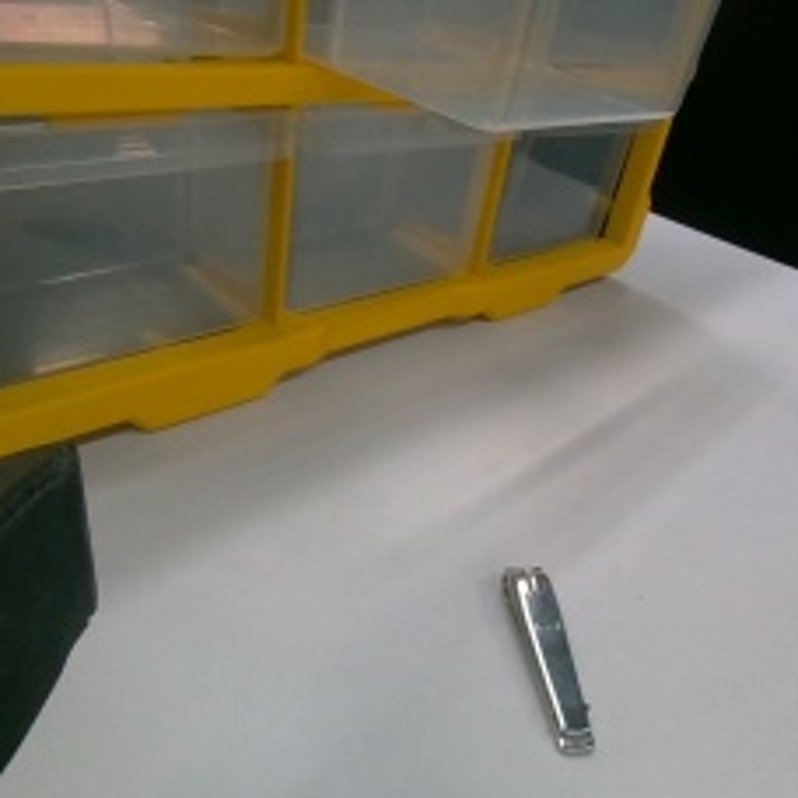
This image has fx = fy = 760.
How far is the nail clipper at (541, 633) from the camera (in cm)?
21.7
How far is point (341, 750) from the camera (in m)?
0.185
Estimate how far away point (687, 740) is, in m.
0.203
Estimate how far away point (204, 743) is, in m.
0.182
